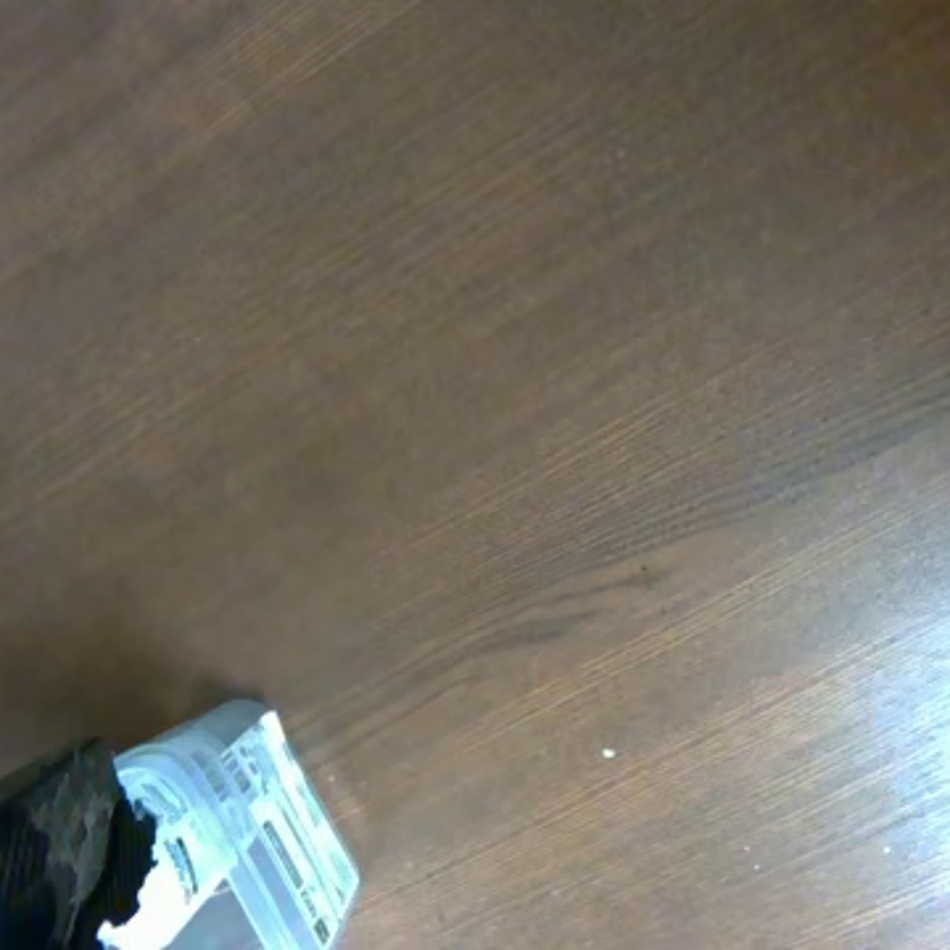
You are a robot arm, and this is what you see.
Q: Would moving the gripper 70 mm in its pointing direction leave it still before the container located at (249, 887)?
A: yep
Q: How big is the sideways gap from the hand to the container located at (249, 887), and which way (millimetres)? Answer in a sentence.
A: It comes to 104 mm to the left.
Q: Check the wrist cam and decide if the hand goes up or down to aim at the container located at (249, 887). Answer in a sentence.
A: It's down.
